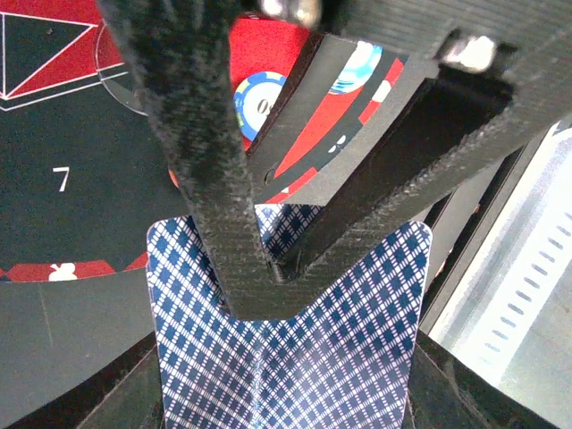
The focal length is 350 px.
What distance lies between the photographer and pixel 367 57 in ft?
0.631

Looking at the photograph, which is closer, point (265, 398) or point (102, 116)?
point (265, 398)

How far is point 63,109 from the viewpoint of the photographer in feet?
0.616

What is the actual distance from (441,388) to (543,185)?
24.7cm

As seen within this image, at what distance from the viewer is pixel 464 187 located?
236 mm

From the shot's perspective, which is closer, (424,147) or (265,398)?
(424,147)

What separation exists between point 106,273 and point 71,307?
2.8 centimetres

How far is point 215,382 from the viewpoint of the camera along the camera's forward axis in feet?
0.258

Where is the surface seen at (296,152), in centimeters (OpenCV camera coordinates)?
(0.6, -3.9, 21.3)

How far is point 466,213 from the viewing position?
0.239 meters

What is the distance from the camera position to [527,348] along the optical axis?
0.259 metres

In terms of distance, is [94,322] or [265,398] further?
[94,322]

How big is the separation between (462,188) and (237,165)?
0.743ft

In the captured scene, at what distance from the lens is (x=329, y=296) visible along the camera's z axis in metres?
0.078

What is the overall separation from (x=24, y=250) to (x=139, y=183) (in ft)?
0.240

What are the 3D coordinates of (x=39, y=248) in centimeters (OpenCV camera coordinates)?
(-13.8, 1.8, 19.4)

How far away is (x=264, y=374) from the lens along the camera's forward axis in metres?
0.082
